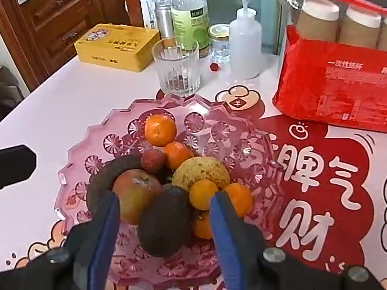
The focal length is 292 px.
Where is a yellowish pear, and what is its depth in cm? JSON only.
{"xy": [202, 170], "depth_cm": 33.8}
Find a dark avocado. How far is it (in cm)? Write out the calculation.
Position in the image: (166, 227)
Opposite edges: (146, 208), (191, 238)
Apparent size = √((191 - 146)² + (238 - 208)²) = 54 px
Real size ≈ 6.0 cm
Distance from the camera = focal length × real size / apparent size = 292 × 6.0 / 54 = 32.4 cm
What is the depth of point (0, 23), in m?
1.11
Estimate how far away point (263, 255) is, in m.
0.08
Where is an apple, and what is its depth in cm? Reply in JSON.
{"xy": [135, 191], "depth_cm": 33.1}
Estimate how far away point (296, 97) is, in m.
0.42
